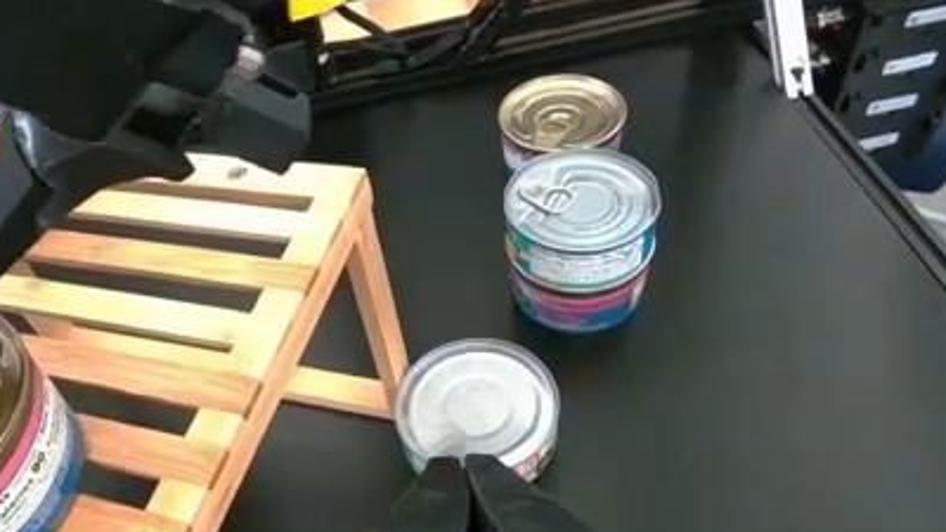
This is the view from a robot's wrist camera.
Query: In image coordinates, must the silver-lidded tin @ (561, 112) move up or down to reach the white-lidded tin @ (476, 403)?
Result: down
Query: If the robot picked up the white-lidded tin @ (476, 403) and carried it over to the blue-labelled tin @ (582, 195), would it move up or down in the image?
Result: up
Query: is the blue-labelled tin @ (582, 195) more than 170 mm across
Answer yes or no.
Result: no
